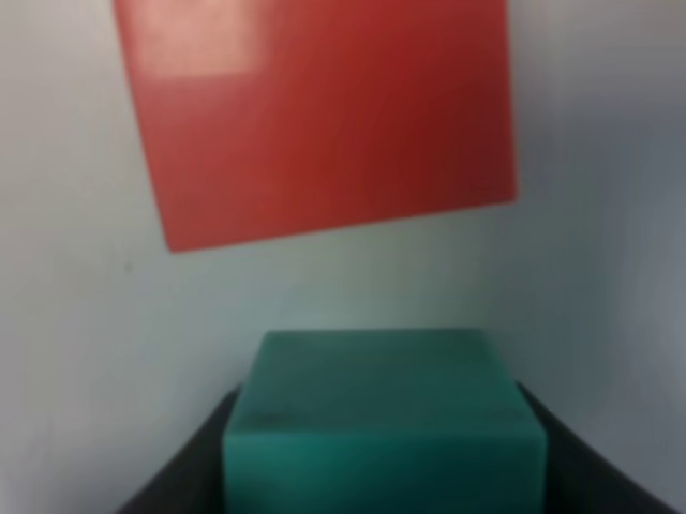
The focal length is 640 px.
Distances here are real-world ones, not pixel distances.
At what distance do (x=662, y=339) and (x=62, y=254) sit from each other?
0.378ft

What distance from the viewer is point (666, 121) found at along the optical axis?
0.12 meters

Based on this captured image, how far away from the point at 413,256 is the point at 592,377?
45 millimetres

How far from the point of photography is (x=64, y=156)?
0.371 feet

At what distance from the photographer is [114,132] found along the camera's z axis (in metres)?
0.11

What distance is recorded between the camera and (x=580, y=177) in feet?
0.39

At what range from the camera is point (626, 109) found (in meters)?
0.12

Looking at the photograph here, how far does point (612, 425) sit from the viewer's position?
0.370 ft

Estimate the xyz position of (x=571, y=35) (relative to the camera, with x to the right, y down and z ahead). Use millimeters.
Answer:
(40, -39, 112)

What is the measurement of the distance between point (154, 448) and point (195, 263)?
0.131 ft

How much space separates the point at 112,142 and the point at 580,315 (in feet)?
0.30

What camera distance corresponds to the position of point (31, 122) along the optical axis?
111mm

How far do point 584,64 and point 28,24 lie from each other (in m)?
0.09

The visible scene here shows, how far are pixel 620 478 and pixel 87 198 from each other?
101mm

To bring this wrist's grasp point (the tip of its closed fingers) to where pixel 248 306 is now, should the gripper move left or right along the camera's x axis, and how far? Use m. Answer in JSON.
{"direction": "left", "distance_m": 0.022}

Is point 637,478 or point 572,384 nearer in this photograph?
point 637,478

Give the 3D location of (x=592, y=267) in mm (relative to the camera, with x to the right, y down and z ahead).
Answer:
(48, 1, 124)

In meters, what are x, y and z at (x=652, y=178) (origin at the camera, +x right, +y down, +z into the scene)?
(0.057, -0.015, 0.119)

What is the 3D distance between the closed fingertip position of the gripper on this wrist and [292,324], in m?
0.02

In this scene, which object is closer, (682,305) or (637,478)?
(637,478)

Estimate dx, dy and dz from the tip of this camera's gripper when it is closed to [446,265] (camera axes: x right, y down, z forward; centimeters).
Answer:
(1.5, -3.0, 0.2)

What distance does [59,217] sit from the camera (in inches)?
4.57

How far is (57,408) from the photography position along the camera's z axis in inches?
4.97
